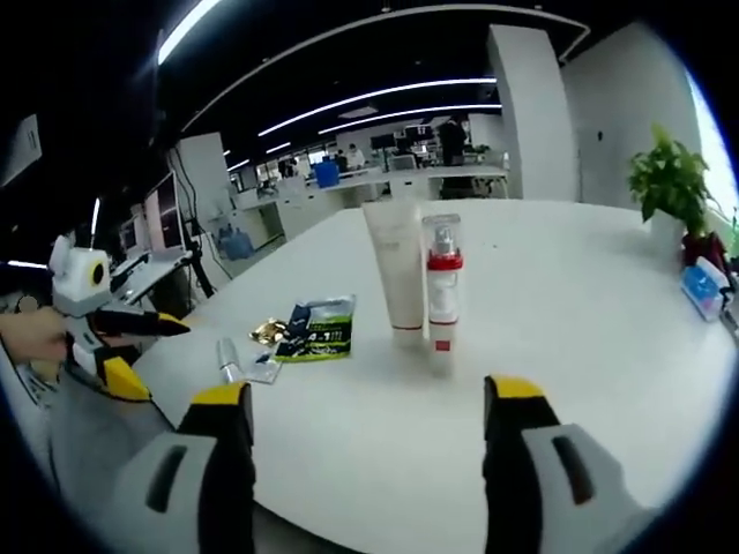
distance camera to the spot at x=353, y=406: 23.9 cm
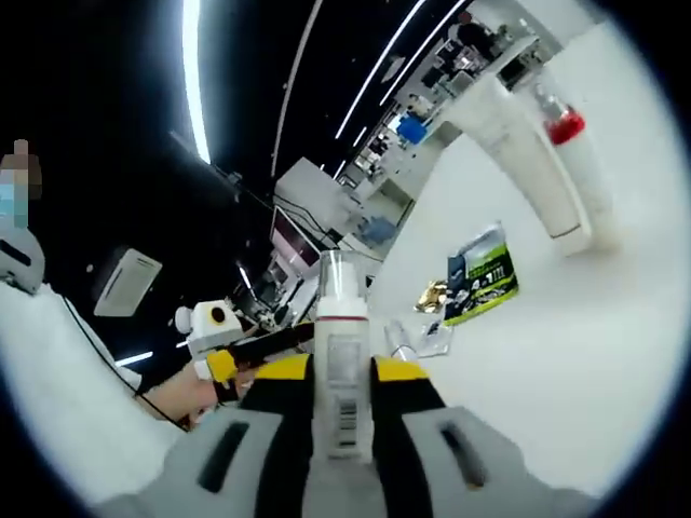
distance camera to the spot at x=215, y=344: 23.9 cm
